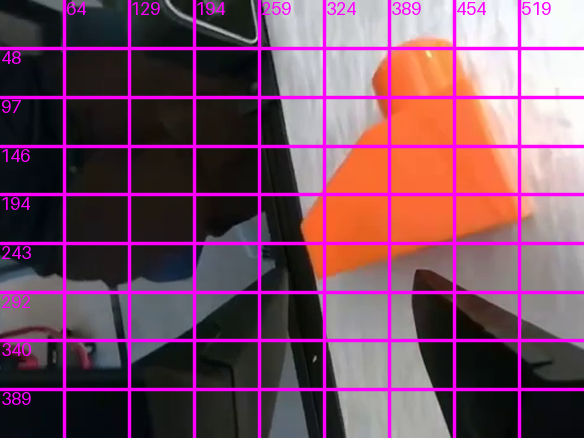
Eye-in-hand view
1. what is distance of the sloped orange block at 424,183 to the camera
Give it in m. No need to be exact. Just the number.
0.10
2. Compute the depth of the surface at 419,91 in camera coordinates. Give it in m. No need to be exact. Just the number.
0.10
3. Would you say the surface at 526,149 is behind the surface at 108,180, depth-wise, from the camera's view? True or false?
False.
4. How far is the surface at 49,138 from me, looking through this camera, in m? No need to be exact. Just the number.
0.63
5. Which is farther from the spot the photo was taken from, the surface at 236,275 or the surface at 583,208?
surface at 236,275
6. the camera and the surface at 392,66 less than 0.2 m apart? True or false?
True.
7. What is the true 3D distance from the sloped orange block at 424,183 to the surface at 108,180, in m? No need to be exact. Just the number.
0.58
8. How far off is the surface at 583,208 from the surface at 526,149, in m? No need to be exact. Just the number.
0.02
